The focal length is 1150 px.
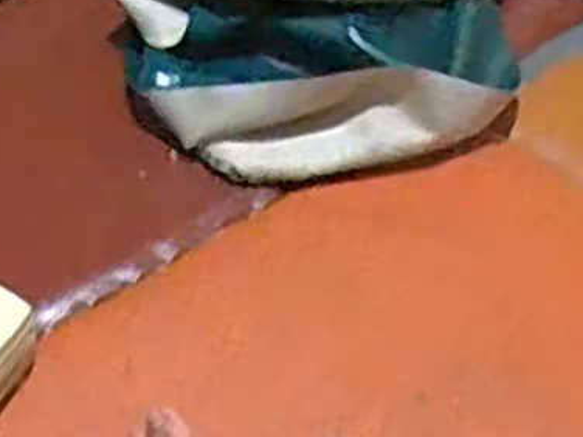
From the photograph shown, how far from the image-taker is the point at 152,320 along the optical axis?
3.209 feet

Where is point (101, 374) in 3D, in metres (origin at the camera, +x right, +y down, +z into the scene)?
(-0.153, 0.125, 0.921)

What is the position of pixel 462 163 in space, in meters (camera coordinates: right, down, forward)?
(0.161, -0.054, 1.135)

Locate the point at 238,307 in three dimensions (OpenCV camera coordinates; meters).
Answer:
(-0.047, 0.076, 0.990)

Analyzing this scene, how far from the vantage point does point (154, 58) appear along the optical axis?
1159 mm

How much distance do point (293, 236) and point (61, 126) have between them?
328mm

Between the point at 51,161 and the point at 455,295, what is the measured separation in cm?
45.1

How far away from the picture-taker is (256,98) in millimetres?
1080

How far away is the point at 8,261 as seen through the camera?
1126 millimetres

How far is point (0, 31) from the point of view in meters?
1.237

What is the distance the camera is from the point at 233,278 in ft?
3.327

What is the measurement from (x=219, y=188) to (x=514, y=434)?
0.347 metres

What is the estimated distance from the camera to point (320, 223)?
3.474ft

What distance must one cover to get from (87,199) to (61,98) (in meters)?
0.120

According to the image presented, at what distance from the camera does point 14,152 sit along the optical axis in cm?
119.5

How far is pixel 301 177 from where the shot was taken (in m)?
1.101
